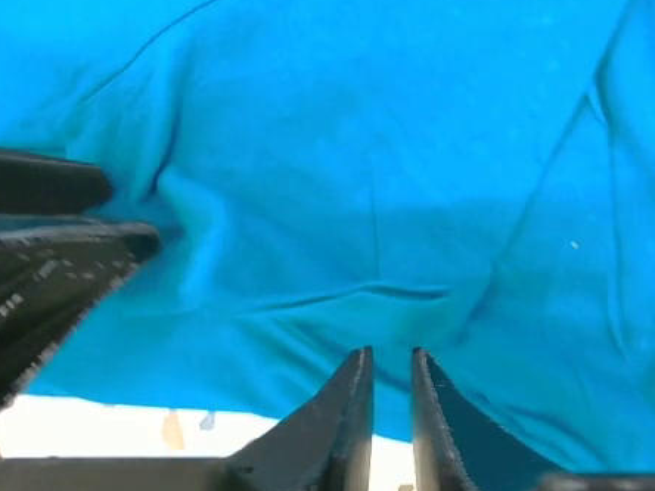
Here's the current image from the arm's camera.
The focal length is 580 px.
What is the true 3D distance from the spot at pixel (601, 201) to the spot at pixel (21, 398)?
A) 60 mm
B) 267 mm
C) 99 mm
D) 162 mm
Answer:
B
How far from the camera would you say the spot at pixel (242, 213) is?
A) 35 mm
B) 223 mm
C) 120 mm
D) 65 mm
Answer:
B
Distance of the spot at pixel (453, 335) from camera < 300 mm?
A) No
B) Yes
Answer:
B
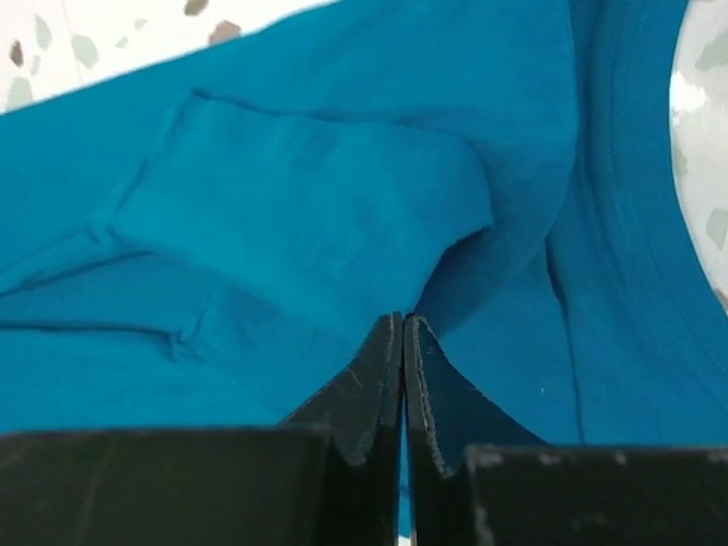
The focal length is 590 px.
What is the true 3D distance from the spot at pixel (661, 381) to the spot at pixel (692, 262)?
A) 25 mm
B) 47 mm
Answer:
B
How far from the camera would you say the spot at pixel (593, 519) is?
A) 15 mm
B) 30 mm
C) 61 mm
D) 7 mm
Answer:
B
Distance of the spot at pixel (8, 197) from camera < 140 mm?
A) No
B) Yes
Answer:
A
